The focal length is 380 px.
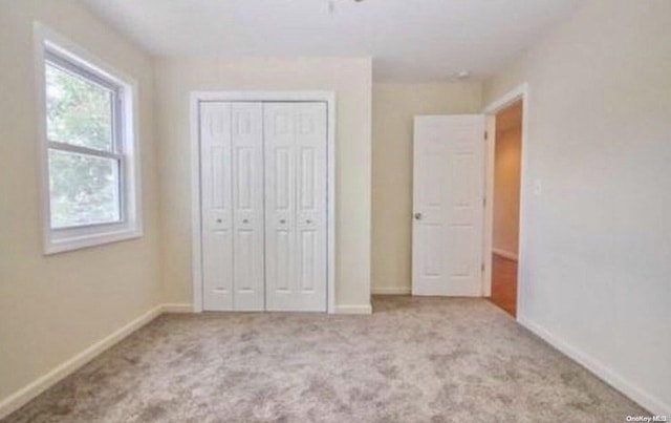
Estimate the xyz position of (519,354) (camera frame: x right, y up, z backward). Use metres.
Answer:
(1.33, -1.03, -2.76)

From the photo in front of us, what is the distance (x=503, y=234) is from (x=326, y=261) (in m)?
4.63

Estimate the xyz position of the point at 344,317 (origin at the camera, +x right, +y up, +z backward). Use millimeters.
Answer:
(84, -997, -3590)

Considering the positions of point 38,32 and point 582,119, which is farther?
point 582,119

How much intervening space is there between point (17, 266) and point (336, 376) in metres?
1.92

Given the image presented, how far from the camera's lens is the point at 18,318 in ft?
6.84

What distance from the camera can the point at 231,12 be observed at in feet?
8.99

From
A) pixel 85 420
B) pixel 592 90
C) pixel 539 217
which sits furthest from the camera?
pixel 539 217

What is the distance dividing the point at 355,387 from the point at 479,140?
10.1 ft

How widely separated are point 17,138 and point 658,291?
3530mm

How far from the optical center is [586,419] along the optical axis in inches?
77.2

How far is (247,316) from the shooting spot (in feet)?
11.8

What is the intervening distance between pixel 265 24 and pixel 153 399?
266cm

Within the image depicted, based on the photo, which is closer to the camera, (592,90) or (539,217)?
(592,90)

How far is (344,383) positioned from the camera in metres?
2.32

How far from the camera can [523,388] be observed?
2262 millimetres

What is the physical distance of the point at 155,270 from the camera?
366 centimetres

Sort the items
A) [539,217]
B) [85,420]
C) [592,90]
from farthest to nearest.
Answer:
[539,217], [592,90], [85,420]

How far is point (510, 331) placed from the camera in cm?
322

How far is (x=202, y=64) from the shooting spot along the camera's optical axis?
3.65 m

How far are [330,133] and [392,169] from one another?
1150 mm

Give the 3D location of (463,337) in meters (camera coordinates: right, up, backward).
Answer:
(1.04, -1.02, -3.09)
